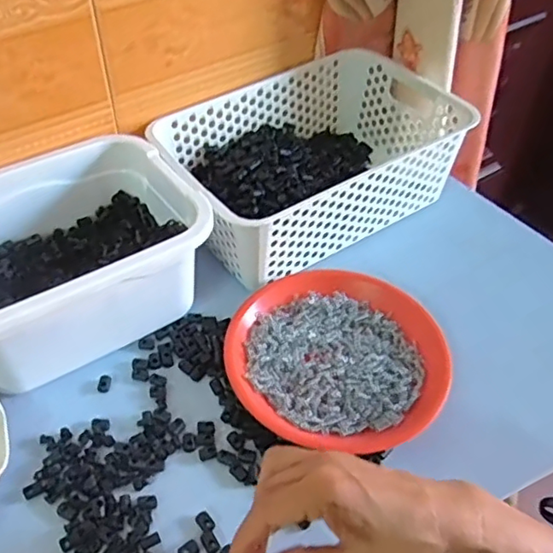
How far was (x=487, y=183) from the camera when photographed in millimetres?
1575

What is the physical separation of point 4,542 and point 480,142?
27.03 inches

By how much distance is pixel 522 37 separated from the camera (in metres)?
1.323

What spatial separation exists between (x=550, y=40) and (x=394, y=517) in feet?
4.252

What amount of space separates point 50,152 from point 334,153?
33.9 centimetres

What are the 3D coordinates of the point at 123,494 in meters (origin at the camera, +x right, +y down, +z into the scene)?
(-0.120, 0.171, 0.441)

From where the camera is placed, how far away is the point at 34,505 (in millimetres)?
428

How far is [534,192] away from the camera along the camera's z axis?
5.223 feet

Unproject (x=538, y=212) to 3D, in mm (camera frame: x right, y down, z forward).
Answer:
(697, -172, 1616)

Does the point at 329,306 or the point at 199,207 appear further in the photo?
the point at 329,306

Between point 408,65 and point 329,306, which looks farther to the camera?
point 408,65

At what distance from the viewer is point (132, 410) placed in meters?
0.495

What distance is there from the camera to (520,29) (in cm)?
131.8

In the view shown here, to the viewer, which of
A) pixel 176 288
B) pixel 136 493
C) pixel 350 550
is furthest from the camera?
pixel 176 288

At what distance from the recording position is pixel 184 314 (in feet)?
1.863

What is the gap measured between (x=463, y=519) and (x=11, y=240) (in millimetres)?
474

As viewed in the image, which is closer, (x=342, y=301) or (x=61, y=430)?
(x=61, y=430)

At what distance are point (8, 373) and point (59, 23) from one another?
1.008ft

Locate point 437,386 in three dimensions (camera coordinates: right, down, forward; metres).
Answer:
(0.136, 0.093, 0.501)

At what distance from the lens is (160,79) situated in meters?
0.596

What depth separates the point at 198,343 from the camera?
54.7 centimetres

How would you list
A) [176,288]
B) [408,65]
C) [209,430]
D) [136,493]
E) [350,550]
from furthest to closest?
[408,65]
[176,288]
[209,430]
[136,493]
[350,550]

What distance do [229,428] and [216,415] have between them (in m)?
0.017
